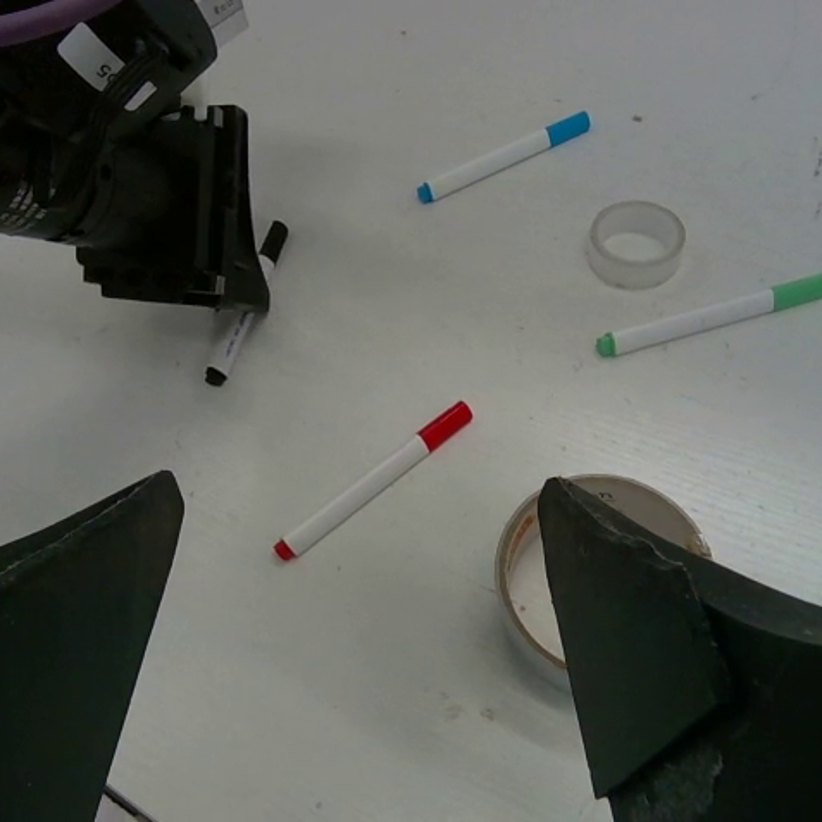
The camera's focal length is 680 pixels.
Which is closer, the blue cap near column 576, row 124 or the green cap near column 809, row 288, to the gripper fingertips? Should be the green cap.
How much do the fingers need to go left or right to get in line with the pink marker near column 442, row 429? 3.4 centimeters right to line up with the pink marker.
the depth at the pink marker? 35.3 centimeters or so.
